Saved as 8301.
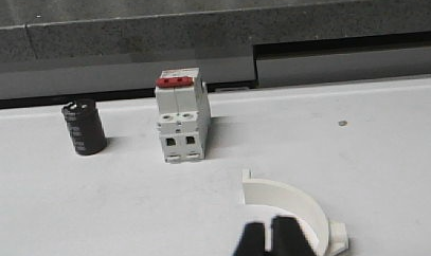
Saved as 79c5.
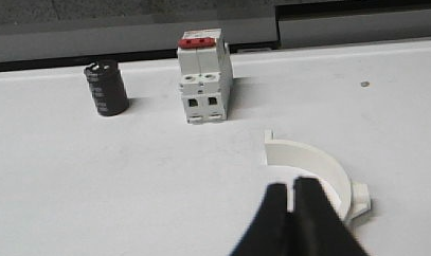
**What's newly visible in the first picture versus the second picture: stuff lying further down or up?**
up

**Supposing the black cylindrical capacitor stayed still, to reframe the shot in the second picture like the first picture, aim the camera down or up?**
up

